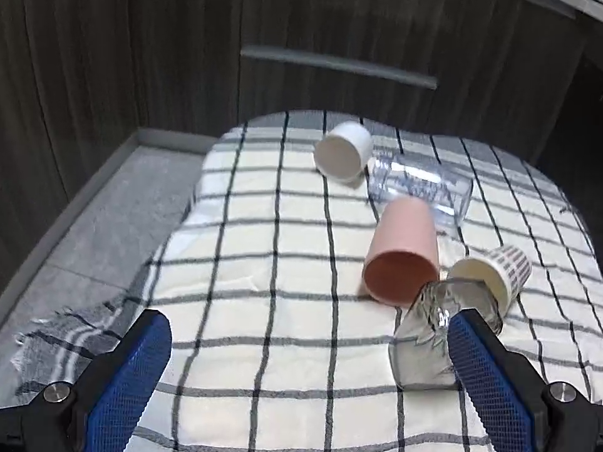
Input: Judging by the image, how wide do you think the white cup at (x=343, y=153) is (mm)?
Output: 82 mm
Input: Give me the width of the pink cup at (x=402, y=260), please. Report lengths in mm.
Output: 66 mm
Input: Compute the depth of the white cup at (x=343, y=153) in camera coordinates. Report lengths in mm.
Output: 492 mm
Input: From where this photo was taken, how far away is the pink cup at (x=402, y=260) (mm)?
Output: 349 mm
